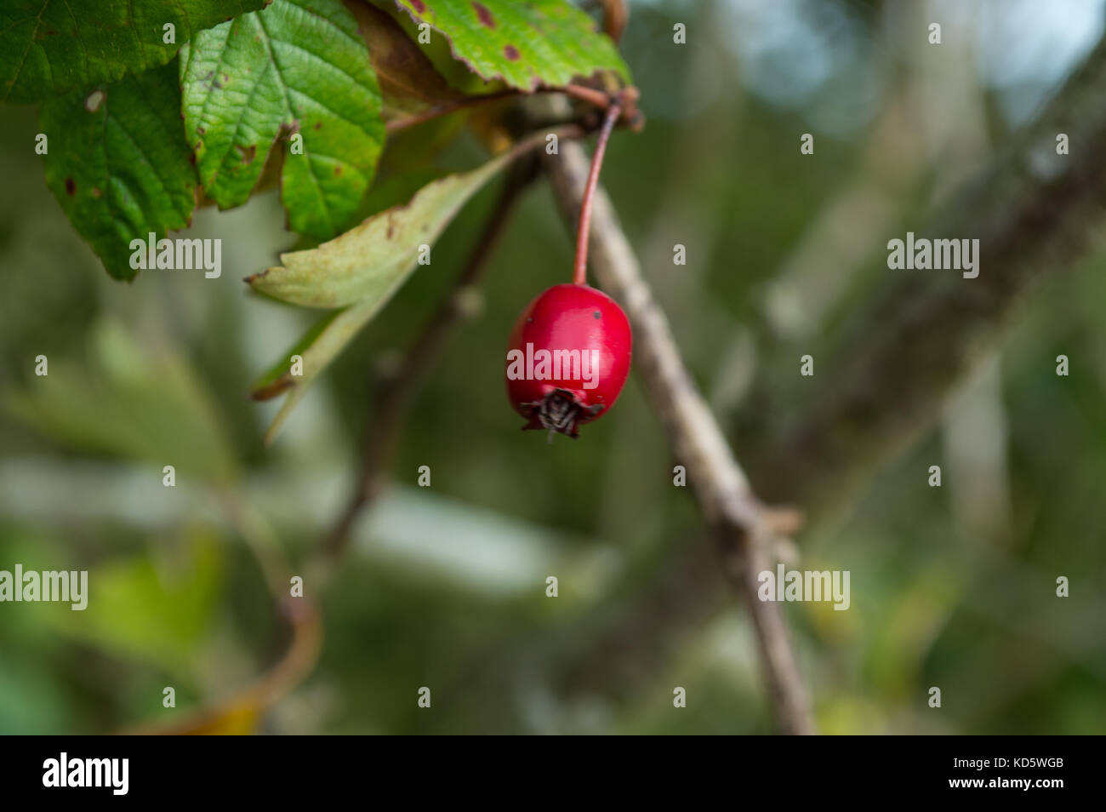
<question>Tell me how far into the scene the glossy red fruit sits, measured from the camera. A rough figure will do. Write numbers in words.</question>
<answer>ninety-two millimetres</answer>
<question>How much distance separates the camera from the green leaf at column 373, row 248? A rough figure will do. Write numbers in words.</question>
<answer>ninety-one millimetres</answer>
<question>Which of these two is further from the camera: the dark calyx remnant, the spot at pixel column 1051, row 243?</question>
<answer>the spot at pixel column 1051, row 243</answer>
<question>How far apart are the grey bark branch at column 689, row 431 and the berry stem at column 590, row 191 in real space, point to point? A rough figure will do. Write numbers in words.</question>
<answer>twenty-eight millimetres</answer>
